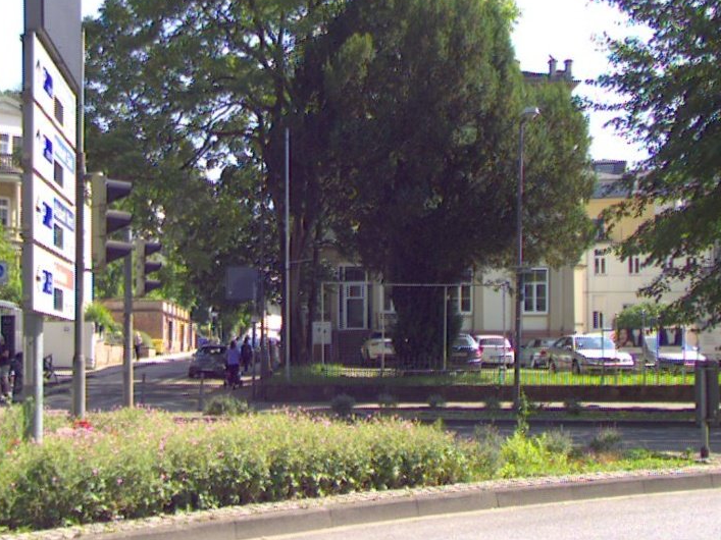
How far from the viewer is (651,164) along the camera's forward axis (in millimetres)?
26363

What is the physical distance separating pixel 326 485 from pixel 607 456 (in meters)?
4.33

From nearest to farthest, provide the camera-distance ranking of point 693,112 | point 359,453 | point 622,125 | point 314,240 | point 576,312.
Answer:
1. point 359,453
2. point 693,112
3. point 622,125
4. point 314,240
5. point 576,312

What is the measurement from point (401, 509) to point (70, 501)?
2974 millimetres

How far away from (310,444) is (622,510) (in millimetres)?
2842

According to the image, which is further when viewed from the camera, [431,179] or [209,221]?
[209,221]

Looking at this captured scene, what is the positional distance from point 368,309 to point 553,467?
133 ft

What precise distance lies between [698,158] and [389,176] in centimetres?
752

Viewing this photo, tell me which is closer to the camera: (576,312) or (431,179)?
(431,179)

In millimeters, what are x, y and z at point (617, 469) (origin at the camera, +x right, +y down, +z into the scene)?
(2710, 2077, 11422)

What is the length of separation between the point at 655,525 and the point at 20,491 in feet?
17.0

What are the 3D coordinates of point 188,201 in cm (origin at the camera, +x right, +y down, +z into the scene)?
(-705, -271, 4090)

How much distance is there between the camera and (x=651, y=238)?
2589 cm

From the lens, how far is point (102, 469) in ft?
24.6

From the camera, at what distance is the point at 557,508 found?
31.0 feet

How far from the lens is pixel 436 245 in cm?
3003

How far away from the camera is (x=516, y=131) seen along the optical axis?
99.8 ft

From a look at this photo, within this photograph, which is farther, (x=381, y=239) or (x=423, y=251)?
(x=381, y=239)

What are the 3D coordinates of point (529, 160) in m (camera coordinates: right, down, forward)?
(4.53, -2.87, 29.50)

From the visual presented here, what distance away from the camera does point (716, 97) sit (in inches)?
936

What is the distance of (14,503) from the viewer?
7.15 meters

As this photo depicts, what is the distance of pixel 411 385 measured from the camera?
28.5 meters

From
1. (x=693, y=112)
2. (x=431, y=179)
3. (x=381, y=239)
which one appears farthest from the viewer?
(x=381, y=239)
